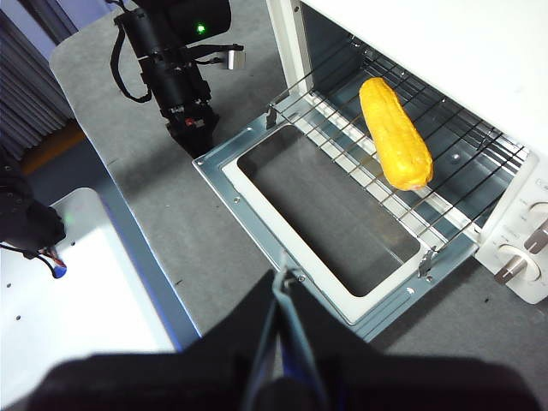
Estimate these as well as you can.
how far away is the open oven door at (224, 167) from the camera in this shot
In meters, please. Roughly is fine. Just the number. 0.47
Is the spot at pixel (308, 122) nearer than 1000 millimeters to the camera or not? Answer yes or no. yes
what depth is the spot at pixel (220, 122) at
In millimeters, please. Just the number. 558
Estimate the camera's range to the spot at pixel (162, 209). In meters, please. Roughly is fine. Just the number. 0.50
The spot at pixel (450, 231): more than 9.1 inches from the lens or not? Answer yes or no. yes
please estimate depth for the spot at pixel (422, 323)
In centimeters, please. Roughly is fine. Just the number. 39
